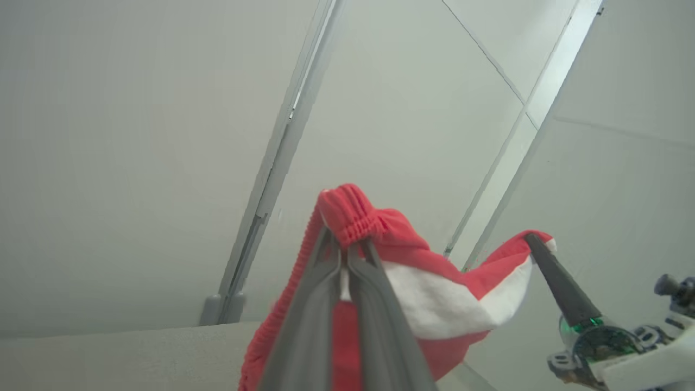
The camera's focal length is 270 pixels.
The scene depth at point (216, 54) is 50.6 centimetres.
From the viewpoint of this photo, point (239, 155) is 61.8 centimetres away.
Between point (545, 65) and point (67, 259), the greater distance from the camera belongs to point (545, 65).
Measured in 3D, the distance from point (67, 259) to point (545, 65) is 173.5 centimetres.
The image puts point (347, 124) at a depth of 74.8 centimetres.
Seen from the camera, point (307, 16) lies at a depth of 57.1 centimetres.
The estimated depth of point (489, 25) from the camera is 88.5 centimetres.
